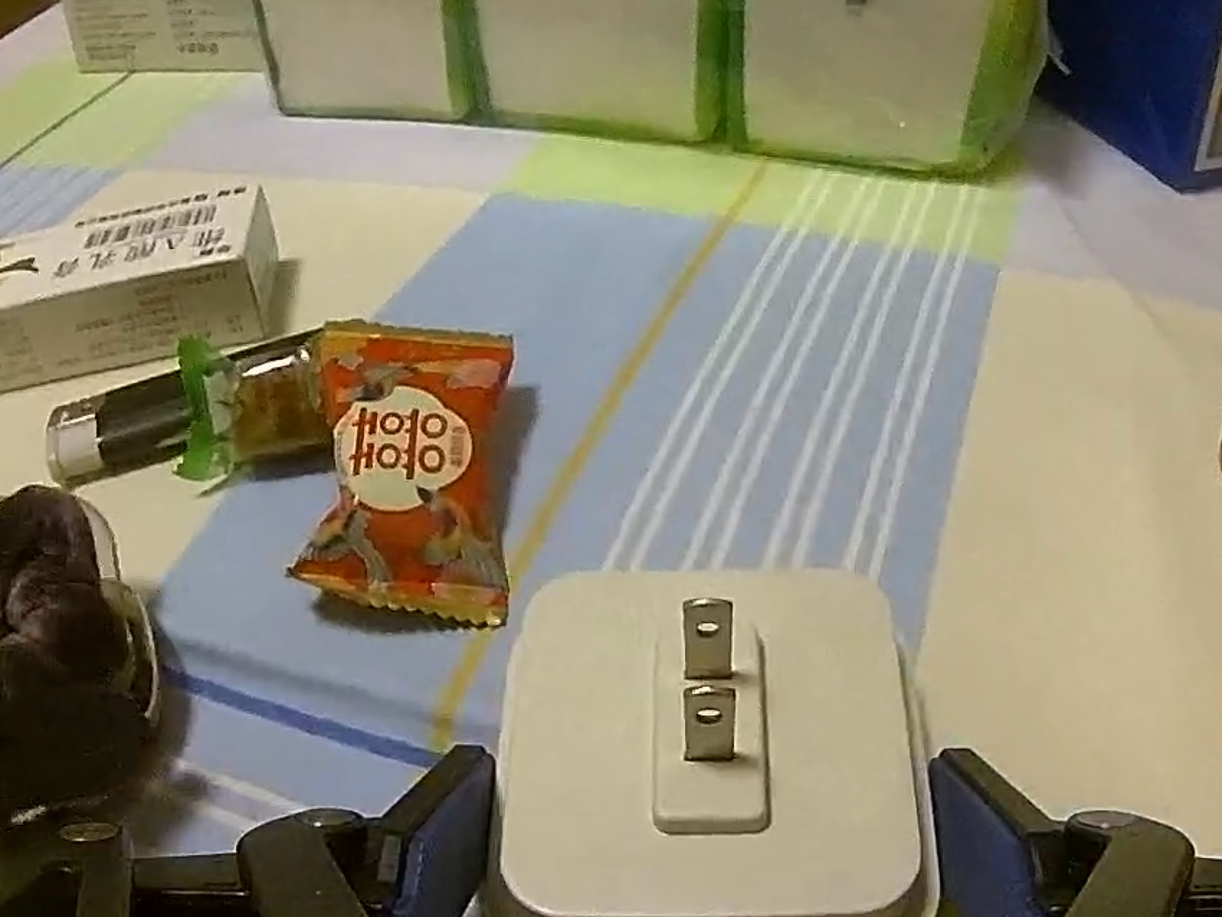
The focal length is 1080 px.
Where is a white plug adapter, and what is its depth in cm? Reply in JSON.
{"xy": [710, 765], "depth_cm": 12.4}
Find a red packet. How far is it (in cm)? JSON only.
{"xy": [406, 537], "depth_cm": 19.2}
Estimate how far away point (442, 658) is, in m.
0.19
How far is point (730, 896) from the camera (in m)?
0.12
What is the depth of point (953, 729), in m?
0.18
